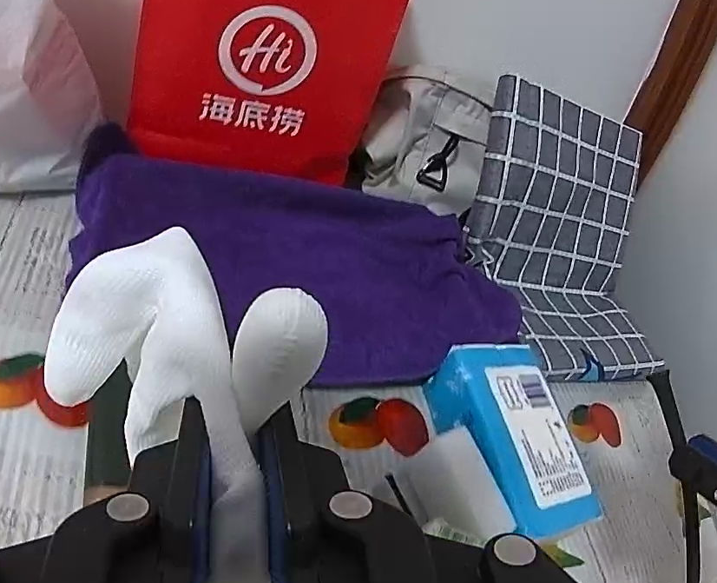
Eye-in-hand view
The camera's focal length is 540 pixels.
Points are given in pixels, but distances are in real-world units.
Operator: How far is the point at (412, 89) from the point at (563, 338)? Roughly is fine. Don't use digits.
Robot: Two hundred ninety-six millimetres.
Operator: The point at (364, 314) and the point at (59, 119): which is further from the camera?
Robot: The point at (364, 314).
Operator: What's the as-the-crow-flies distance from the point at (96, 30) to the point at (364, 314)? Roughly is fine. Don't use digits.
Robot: Three hundred ninety-three millimetres.
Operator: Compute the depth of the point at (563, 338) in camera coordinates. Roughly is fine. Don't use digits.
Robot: Five hundred twenty-six millimetres.
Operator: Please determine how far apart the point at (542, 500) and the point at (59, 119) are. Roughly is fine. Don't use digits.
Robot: Four hundred sixty-four millimetres.
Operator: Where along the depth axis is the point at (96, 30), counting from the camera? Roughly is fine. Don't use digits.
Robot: Four hundred fifty-four millimetres.
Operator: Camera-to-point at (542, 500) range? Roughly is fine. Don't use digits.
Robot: Three hundred twenty-seven millimetres.
